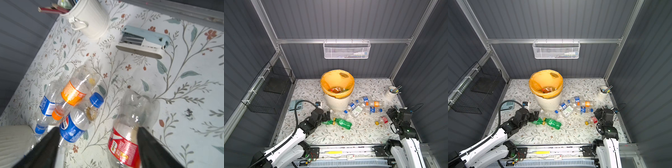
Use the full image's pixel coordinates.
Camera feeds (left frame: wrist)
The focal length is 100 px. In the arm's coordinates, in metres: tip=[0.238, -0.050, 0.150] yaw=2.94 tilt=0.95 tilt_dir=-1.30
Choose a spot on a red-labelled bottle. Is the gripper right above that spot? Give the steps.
Red-labelled bottle: at (126, 143)
Going straight down, the gripper lands at: (126, 123)
Error right in the image ≈ -0.003 m
Error up in the image ≈ -0.024 m
Image right, in the arm's axes = (cos(yaw), sin(yaw)) = (cos(2.94), sin(2.94)) = (-0.980, 0.200)
Image up, in the arm's axes = (-sin(yaw), cos(yaw)) = (-0.200, -0.980)
Move = error right × image right + error up × image up = -0.003 × (-0.980, 0.200) + (-0.024) × (-0.200, -0.980) = (0.008, 0.023) m
New position = tip + move = (0.238, -0.050) + (0.008, 0.023) = (0.246, -0.027) m
Distance to move = √(0.008² + 0.023²) = 0.024 m
Lined up (within 0.02 m)? 0.024 ≥ 0.02, so no
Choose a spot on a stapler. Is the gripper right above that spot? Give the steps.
Stapler: at (142, 42)
Going straight down, the gripper lands at: (126, 123)
Error right in the image ≈ 0.037 m
Error up in the image ≈ 0.141 m
Image right, in the arm's axes = (cos(yaw), sin(yaw)) = (cos(2.94), sin(2.94)) = (-0.980, 0.200)
Image up, in the arm's axes = (-sin(yaw), cos(yaw)) = (-0.200, -0.980)
Move = error right × image right + error up × image up = 0.037 × (-0.980, 0.200) + 0.141 × (-0.200, -0.980) = (-0.064, -0.131) m
New position = tip + move = (0.238, -0.050) + (-0.064, -0.131) = (0.174, -0.181) m
Distance to move = √((-0.064)² + (-0.131)²) = 0.146 m
Lined up (within 0.02 m)? 0.146 ≥ 0.02, so no
